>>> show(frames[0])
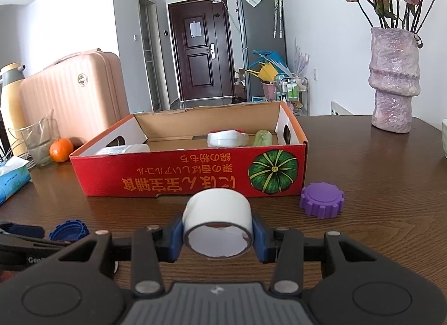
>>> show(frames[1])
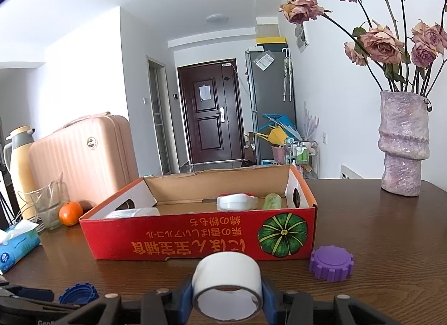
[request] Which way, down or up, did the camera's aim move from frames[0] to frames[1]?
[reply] up
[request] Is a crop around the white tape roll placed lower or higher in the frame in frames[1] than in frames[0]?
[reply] lower
